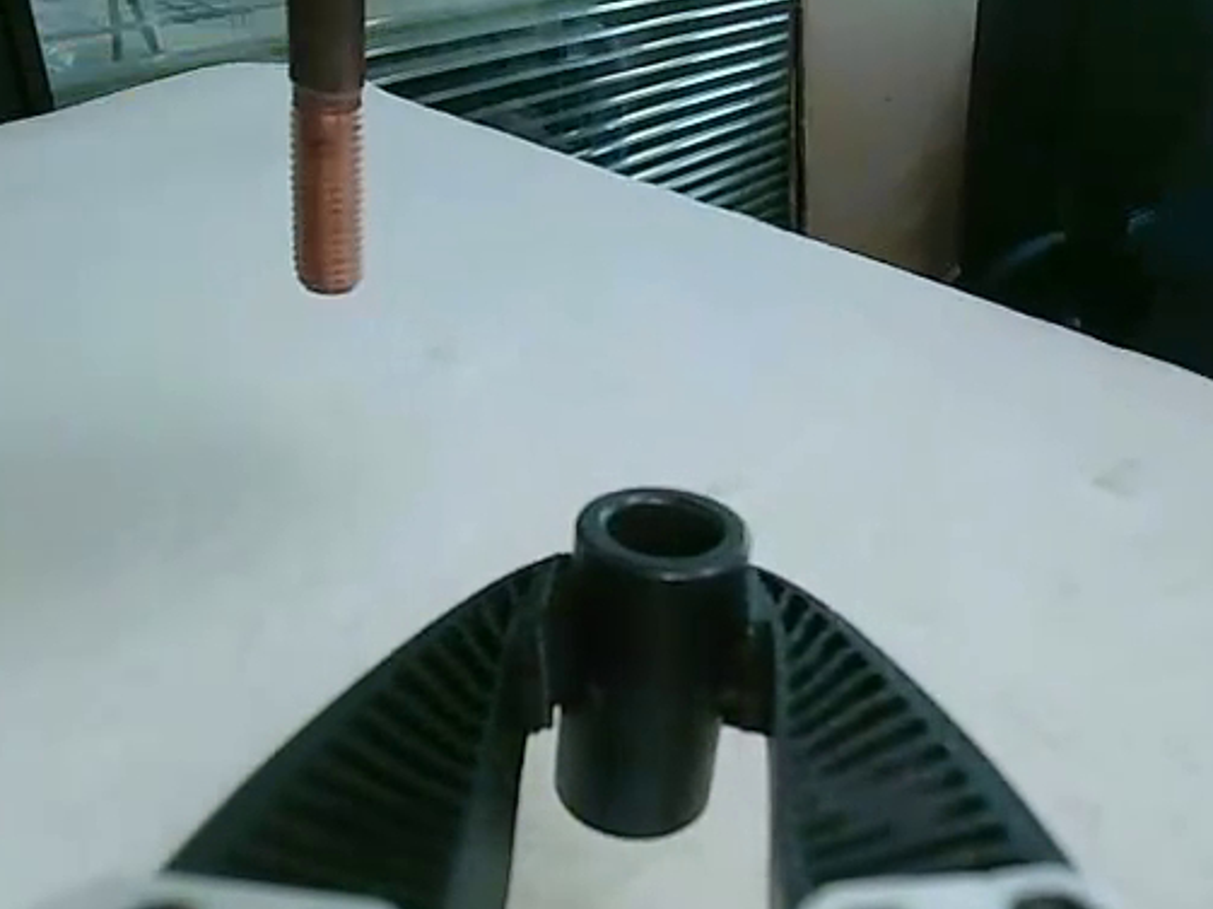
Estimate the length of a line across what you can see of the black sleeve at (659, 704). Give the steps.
Physical span: about 4.2 cm
Edges: (648, 491), (667, 833)
Span in the image = sqrt((667 - 648)^2 + (833 - 491)^2) = 343 px
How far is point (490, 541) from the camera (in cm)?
32.2
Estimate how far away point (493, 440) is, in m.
0.366
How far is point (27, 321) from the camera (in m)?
0.397
